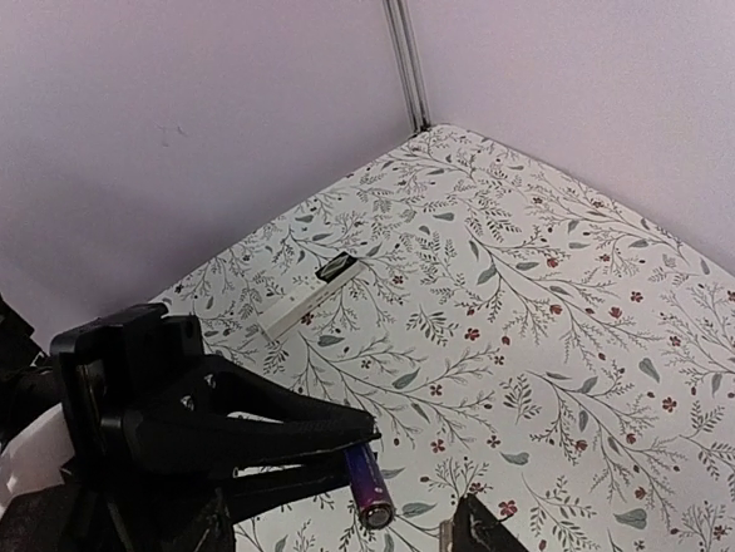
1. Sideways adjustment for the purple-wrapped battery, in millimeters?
8 millimetres right
